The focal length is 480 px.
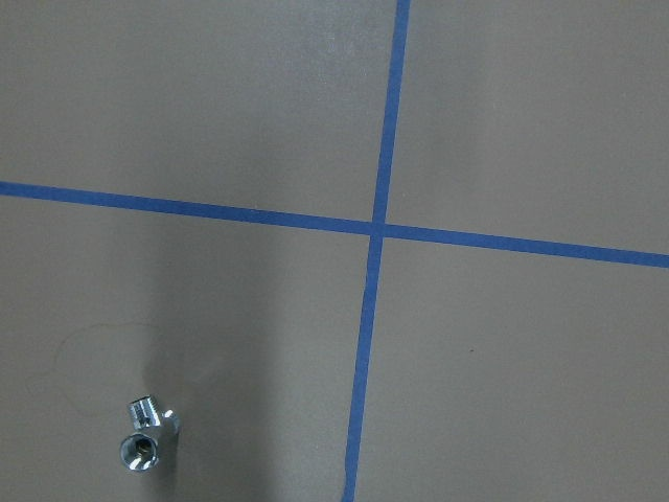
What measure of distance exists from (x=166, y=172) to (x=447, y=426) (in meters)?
0.293

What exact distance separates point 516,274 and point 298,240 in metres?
0.173

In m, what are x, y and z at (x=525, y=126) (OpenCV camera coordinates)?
(0.149, -0.097, 0.377)

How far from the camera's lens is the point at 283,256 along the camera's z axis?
0.371 m

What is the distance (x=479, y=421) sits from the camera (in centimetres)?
37.8

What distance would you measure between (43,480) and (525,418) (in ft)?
1.229

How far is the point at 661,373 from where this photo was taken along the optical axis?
384 millimetres

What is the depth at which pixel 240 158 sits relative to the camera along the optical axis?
369 mm

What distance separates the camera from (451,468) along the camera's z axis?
37.8cm

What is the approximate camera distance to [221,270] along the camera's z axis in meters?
0.369

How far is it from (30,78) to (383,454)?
392 millimetres

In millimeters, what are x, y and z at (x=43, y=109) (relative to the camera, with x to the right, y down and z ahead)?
(-219, -106, 362)

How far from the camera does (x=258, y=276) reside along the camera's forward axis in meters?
0.370

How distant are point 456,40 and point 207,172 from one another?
0.218m

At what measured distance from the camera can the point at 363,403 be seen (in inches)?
14.74

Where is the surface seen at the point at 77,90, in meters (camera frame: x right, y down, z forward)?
(-0.194, -0.120, 0.363)

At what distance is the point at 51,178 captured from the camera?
1.190ft

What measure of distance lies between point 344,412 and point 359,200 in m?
0.165
